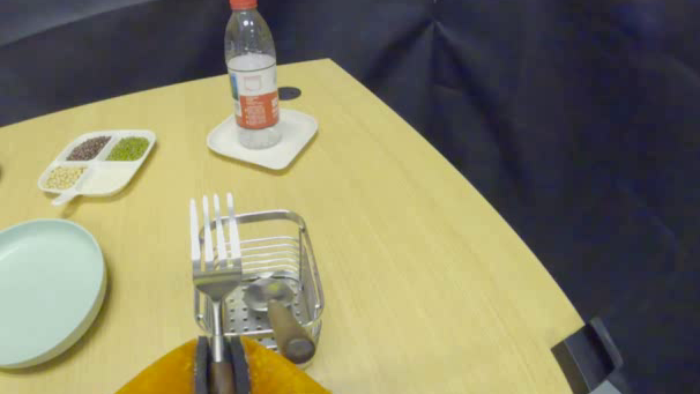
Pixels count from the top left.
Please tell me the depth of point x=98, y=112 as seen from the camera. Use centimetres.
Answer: 58
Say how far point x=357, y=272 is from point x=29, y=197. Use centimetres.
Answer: 46
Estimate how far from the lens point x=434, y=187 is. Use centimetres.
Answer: 43
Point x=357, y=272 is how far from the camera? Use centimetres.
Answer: 34
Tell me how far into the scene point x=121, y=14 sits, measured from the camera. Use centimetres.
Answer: 62
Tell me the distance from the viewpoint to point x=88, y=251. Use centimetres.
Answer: 31
